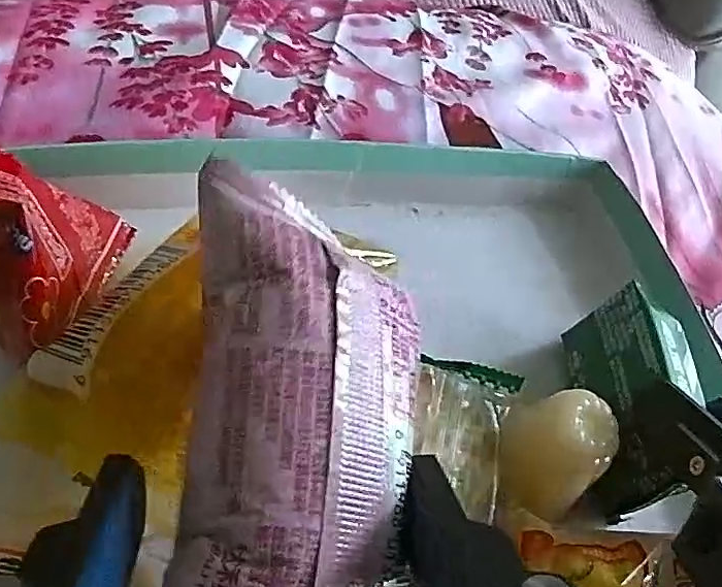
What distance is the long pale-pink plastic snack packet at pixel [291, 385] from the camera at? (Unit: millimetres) 101mm.
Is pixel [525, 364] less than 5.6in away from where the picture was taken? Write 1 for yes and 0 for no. 0
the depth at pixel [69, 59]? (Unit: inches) 9.9in.
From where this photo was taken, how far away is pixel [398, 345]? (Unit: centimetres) 11.5cm.
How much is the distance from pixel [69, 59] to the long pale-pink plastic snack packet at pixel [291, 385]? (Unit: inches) 8.9in.
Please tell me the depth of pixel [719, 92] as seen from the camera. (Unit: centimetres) 64.4cm.
